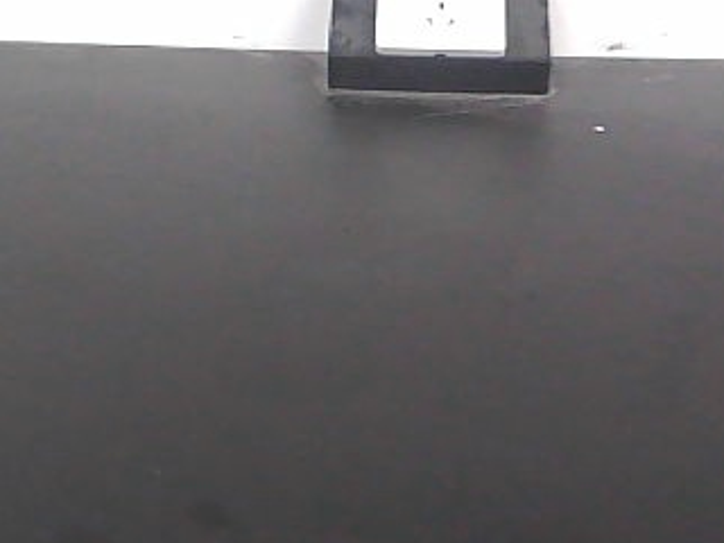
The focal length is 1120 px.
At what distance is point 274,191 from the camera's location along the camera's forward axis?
1.970ft

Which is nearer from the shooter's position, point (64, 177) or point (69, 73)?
point (64, 177)

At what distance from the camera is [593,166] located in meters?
0.636

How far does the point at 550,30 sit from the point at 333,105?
0.632ft

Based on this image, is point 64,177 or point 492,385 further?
point 64,177

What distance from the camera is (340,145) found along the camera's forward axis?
661mm

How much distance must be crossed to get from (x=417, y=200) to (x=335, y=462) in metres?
0.233

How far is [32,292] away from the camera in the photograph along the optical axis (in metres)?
0.497

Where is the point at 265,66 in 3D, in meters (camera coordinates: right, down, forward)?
(-0.067, -0.142, 0.792)

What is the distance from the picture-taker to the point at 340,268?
20.53 inches

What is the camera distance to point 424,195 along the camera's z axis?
59.9 centimetres

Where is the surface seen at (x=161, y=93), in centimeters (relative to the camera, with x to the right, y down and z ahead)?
(-12.9, -11.4, 73.6)

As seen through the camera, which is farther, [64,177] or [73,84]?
[73,84]

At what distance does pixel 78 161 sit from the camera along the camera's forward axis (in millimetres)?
635

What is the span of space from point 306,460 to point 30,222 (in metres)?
0.243

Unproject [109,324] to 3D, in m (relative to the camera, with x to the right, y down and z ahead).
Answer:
(-0.106, 0.023, 0.474)

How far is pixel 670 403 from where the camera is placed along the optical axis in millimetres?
422

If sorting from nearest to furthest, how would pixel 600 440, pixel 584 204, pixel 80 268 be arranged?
pixel 600 440 < pixel 80 268 < pixel 584 204

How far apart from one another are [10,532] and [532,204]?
1.084ft

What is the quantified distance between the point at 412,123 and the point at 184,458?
14.03 inches

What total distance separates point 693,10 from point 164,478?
58.4cm

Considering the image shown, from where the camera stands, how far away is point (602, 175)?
62.6 cm

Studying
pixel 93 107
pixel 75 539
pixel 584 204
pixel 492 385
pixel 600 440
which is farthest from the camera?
pixel 93 107
